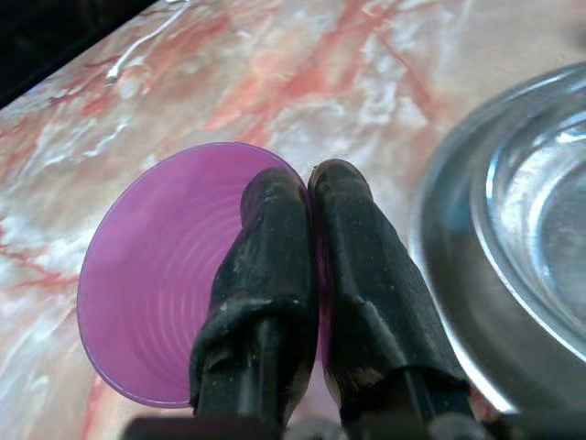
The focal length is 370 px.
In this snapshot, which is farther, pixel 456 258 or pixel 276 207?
pixel 456 258

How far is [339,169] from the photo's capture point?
9.6 centimetres

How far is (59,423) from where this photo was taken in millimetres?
208

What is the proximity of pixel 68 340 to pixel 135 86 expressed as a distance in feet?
1.095

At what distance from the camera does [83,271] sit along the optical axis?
0.408 ft

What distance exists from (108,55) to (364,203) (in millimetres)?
637

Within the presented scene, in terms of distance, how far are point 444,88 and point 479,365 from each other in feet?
0.641

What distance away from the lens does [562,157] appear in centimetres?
16.1

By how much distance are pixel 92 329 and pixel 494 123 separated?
0.599ft

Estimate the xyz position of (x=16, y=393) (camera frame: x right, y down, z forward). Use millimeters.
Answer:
(-172, 111, 233)

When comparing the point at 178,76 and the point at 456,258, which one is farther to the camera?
the point at 178,76

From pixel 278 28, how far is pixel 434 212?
0.335m

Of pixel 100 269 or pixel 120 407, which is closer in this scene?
pixel 100 269

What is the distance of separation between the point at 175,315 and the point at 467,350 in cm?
10.3

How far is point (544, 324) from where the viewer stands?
11.1cm

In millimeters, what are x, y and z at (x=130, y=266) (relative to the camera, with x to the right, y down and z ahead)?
(-57, 18, 131)

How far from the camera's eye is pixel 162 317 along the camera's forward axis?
0.421 feet

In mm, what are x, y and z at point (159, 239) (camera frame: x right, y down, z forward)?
(-49, 9, 137)

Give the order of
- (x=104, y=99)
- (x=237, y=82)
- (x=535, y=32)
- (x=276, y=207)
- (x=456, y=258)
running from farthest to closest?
(x=104, y=99) → (x=237, y=82) → (x=535, y=32) → (x=456, y=258) → (x=276, y=207)

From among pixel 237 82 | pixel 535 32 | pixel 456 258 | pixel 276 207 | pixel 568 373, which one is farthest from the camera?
pixel 237 82

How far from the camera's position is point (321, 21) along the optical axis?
386 mm

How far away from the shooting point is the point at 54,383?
227mm

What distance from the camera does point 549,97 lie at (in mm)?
160
